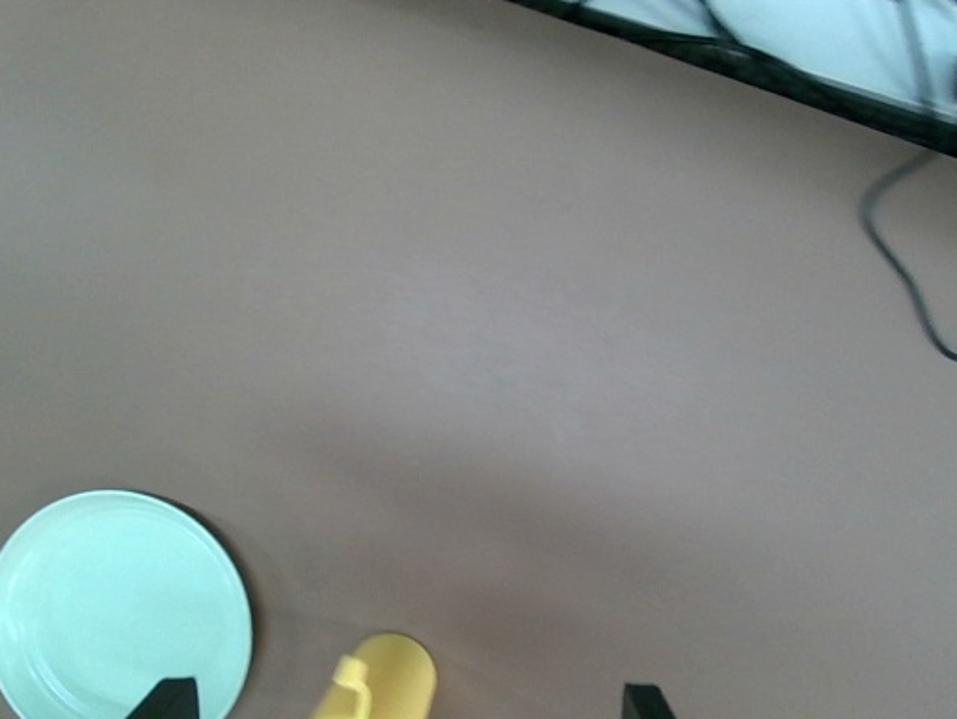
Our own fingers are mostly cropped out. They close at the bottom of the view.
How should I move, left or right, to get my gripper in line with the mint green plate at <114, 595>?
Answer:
left
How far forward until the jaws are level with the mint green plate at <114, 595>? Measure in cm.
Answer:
35.5 cm
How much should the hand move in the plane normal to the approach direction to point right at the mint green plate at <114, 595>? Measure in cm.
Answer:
left by 24.2 cm; down by 9.6 cm
